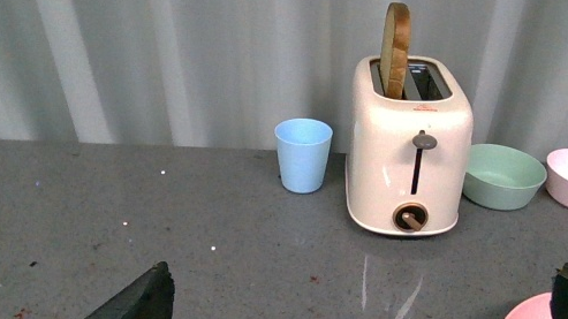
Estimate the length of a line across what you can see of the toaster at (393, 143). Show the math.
Actual size ≈ 13.1 cm
Opposite edges: (351, 140), (469, 151)
Size in pixels = sqrt((469 - 351)^2 + (151 - 140)^2) = 119 px
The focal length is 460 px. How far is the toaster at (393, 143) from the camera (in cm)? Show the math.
Distance from the camera = focal length * actual size / size in pixels = 460 * 13.1 / 119 = 50.6 cm
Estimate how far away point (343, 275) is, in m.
0.509
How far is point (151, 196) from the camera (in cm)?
62.4
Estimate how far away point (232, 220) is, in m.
0.586
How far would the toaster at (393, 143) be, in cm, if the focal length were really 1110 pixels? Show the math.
Distance from the camera = focal length * actual size / size in pixels = 1110 * 13.1 / 119 = 122.2 cm
